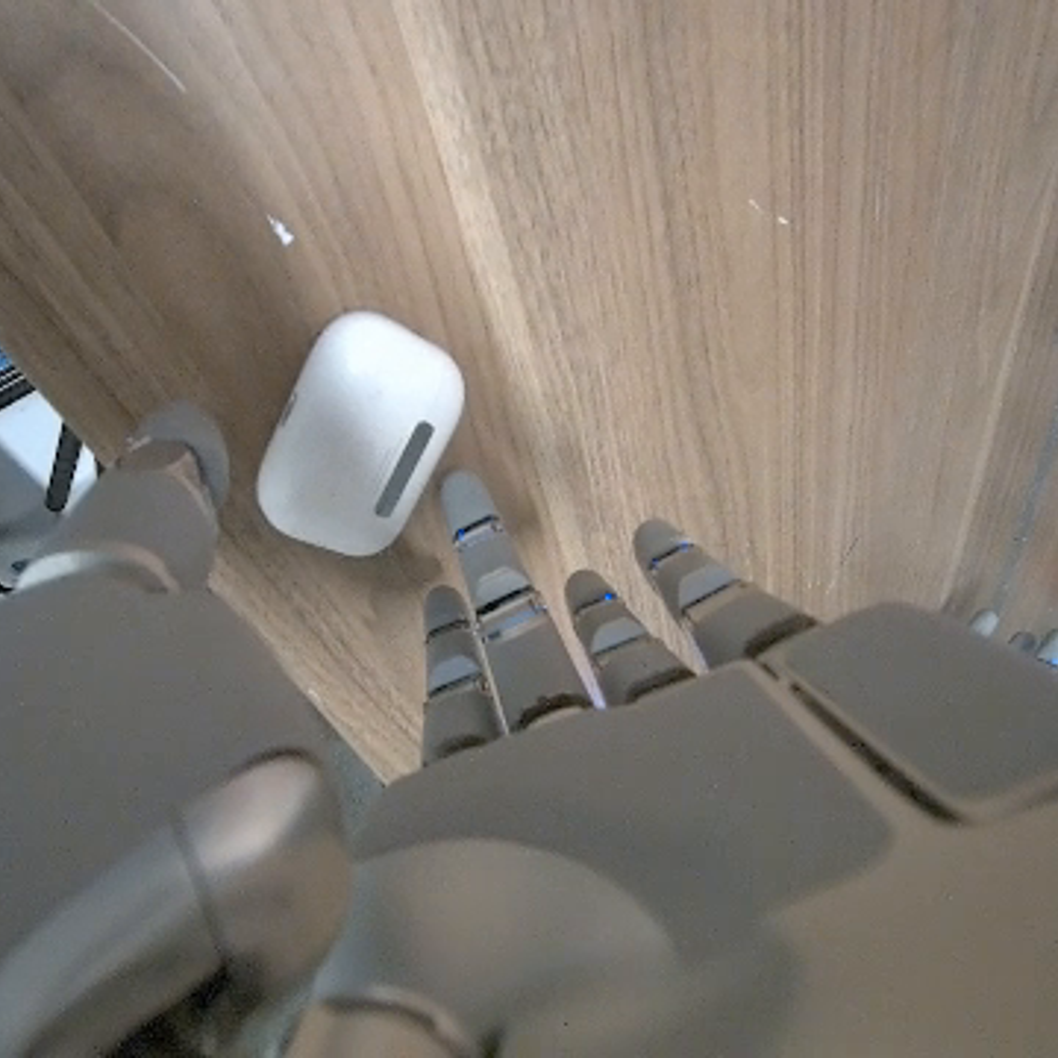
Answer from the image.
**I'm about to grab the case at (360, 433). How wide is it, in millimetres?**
Probably around 40 millimetres.

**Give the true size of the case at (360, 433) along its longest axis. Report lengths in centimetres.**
I'd say 5.7 centimetres.

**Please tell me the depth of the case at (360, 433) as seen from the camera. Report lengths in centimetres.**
About 16.7 centimetres.

